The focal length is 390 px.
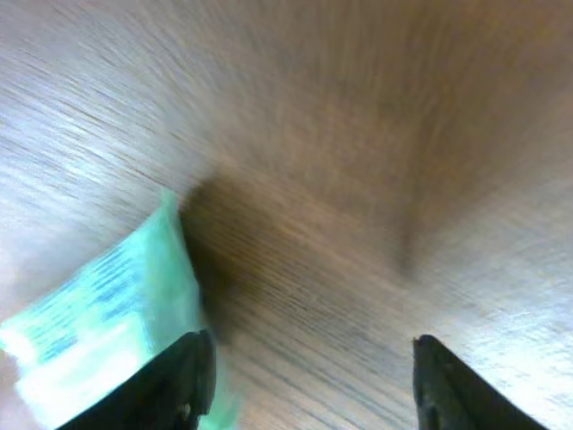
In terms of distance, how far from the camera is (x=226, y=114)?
10.4 centimetres

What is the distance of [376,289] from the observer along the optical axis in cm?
11.1

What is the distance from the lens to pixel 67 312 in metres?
0.129

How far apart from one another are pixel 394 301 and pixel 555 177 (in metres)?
0.052

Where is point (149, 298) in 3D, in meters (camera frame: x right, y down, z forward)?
(-0.041, 0.025, 0.120)

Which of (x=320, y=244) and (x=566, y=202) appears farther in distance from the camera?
(x=320, y=244)

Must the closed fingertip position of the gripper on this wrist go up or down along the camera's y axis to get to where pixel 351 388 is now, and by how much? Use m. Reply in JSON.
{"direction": "down", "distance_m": 0.025}

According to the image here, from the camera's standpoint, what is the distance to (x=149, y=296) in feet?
0.393

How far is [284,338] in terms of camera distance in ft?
0.432

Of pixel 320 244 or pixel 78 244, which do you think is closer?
pixel 320 244

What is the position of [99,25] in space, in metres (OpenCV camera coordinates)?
(-0.051, -0.051, 0.107)

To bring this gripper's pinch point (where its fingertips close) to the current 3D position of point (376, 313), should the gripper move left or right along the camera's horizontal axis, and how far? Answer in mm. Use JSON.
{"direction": "right", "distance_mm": 23}

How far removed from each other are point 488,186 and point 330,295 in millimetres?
55

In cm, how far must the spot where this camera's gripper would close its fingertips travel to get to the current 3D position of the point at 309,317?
2.9

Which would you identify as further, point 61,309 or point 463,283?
point 61,309

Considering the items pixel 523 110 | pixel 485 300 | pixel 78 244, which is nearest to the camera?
pixel 523 110

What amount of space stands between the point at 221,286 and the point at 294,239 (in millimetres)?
34

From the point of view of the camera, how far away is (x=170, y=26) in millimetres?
100

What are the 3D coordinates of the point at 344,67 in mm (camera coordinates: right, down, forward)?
(14, -34, 89)

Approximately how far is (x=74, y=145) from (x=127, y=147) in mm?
21

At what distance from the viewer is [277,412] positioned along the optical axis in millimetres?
150

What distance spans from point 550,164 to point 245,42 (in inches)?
2.99

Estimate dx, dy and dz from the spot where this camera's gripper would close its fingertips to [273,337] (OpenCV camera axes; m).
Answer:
(-0.008, 0.007, 0.038)

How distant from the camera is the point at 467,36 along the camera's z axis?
0.256ft

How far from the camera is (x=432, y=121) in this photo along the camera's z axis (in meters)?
0.087

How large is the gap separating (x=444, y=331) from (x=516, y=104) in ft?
0.211

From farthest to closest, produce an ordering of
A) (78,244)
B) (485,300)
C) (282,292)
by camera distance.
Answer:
(78,244) > (282,292) > (485,300)
